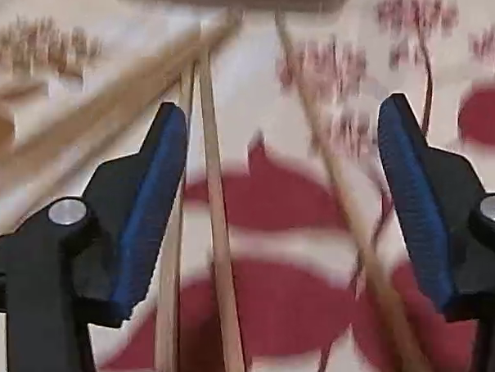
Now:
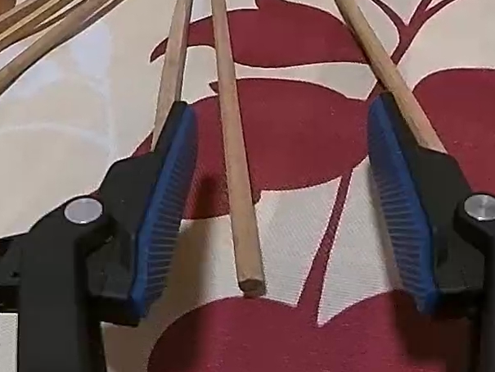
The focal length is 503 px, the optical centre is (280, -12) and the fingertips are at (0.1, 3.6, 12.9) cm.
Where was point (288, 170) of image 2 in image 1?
[276, 339]
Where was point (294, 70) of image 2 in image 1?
[283, 240]
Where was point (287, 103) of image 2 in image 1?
[276, 277]
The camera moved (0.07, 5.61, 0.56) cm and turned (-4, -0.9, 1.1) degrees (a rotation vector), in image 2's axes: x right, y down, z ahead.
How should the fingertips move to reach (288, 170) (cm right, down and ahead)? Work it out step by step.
Same point in image 1: (276, 339)
Lens distortion: too large to triangulate
Estimated depth: about 13.7 cm
Right of the camera: about 0.2 cm
Down from the camera: about 5.2 cm
Offset = (right, down, depth) - fingertips = (0.2, 5.2, 13.7) - (0.1, 3.6, 12.9) = (0.1, 1.6, 0.8) cm
Is that point where the fingertips would close? maybe
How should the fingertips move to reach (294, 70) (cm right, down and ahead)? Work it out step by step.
Same point in image 1: (283, 240)
Lens distortion: too large to triangulate
Estimated depth: about 17.5 cm
Right of the camera = (x - centre x) * depth / focal length = (294 - 280) * 17.5 / 503 = 0.5 cm
Down from the camera = (y - centre y) * depth / focal length = (70 - (-12)) * 17.5 / 503 = 2.9 cm
Offset = (right, down, depth) - fingertips = (0.5, 2.9, 17.5) - (0.1, 3.6, 12.9) = (0.4, -0.7, 4.6) cm
Is that point where the fingertips would close? no
